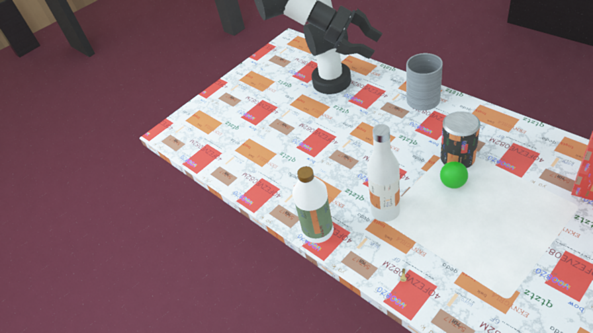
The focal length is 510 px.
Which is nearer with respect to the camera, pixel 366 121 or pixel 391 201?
pixel 391 201

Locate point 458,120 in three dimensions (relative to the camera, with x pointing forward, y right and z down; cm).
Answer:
(104.2, 33.3, -9.5)

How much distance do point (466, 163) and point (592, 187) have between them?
236 millimetres

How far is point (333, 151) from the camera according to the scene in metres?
1.194

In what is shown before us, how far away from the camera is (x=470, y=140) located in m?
1.028

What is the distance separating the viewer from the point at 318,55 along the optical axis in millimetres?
1285

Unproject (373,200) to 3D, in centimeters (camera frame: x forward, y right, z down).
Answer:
(100.2, 15.2, 6.7)

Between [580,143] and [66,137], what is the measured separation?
227.8 cm

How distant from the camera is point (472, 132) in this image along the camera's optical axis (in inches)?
40.01

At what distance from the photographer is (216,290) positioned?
1800 millimetres

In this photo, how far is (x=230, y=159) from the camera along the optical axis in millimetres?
1231

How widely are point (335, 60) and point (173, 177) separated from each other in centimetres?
117.5

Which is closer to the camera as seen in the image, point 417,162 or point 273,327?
point 417,162

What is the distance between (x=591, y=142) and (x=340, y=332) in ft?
3.282

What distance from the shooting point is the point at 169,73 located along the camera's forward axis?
9.096 feet

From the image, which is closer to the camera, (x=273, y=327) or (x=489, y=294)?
(x=489, y=294)

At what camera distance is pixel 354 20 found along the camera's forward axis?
3.234 ft
